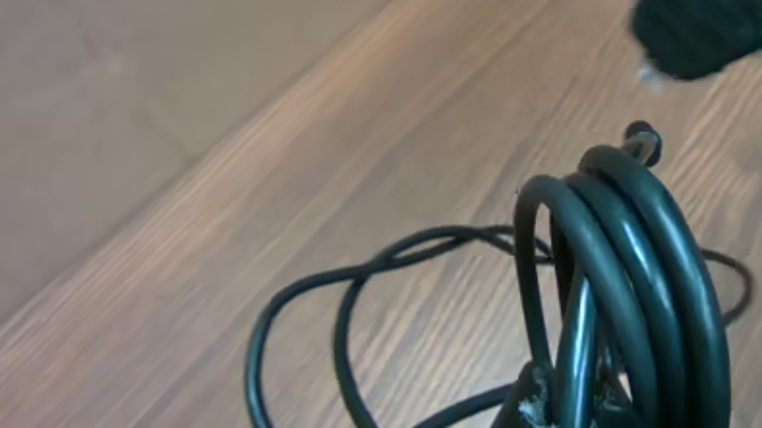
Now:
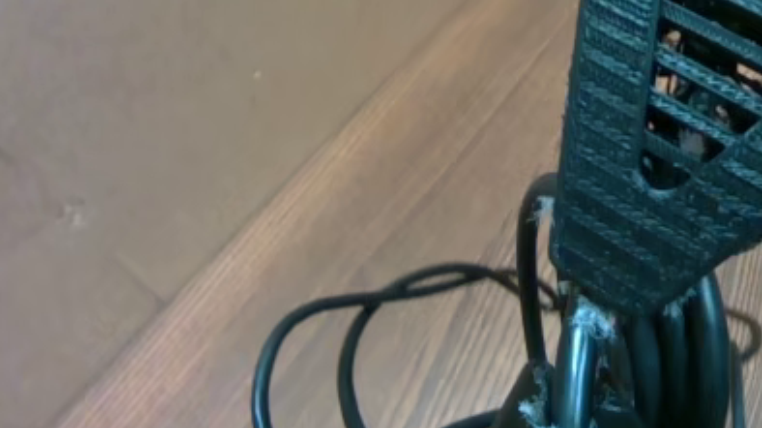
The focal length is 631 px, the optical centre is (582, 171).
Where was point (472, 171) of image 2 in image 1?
[510, 69]
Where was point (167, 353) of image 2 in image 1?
[193, 208]
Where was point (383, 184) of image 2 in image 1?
[418, 71]
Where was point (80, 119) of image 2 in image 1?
out of view
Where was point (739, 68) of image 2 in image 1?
moved
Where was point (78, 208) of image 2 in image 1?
[114, 51]
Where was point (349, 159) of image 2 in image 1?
[385, 42]
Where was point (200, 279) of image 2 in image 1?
[228, 142]
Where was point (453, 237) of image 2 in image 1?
[485, 131]
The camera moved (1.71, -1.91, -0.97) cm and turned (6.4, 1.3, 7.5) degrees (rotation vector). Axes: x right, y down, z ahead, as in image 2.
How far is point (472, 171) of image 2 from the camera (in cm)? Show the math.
In image 1: (510, 69)
Lens distortion: small
Corrected for the turn = (510, 69) rotated by (-6.4, -1.3, -7.5) degrees = (488, 151)
Disparity in y = 151 - 171 = -20 px
Pixels from centre = 151 - 171 = -20 px
Depth = (focal length × move down - pixels from centre × move ahead) / disparity = (631 × (-1.91) - (-20) × (-0.97)) / (-20) = (-1205.21 - 19.4) / (-20) = -1224.61 / (-20) = 61.2 cm
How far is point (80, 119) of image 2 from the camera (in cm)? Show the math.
In image 1: out of view, so can't triangulate
Depth ≈ 47.2 cm
